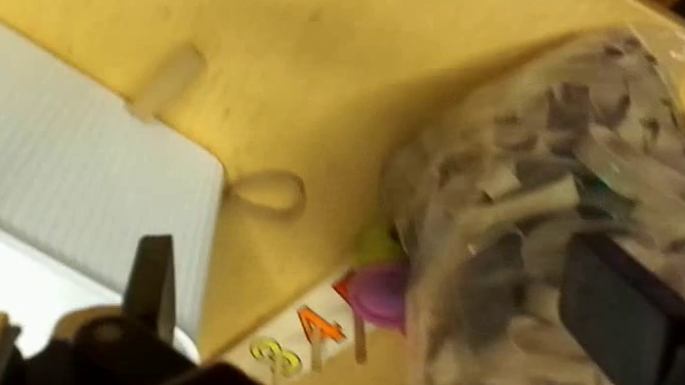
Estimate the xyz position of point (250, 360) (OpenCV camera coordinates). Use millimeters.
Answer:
(-70, 128, 542)

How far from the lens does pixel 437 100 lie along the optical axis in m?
0.420

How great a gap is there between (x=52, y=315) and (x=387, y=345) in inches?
10.02

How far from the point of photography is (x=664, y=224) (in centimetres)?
32.4

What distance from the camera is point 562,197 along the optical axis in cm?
32.0

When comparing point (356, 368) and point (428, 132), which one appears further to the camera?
point (356, 368)

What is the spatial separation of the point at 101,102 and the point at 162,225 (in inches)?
3.79

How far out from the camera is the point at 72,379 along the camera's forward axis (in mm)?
106

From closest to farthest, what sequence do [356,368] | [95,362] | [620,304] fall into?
1. [95,362]
2. [620,304]
3. [356,368]

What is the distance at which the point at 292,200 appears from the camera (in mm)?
466

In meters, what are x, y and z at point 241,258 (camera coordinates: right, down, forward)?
(-0.071, 0.046, 0.496)

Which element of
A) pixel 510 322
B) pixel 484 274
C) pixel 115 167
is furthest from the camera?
pixel 115 167

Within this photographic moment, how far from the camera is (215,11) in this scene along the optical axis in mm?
394

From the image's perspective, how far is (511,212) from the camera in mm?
319

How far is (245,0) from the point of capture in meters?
0.390

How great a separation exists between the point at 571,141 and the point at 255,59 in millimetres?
177

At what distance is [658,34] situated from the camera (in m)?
0.396

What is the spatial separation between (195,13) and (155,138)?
0.253 ft

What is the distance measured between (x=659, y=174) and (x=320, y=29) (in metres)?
0.182

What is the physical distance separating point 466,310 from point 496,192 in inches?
2.34

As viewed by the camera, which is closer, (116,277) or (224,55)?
(116,277)

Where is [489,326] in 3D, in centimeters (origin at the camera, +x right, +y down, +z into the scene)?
(5.4, 5.1, 28.0)

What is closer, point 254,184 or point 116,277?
point 116,277
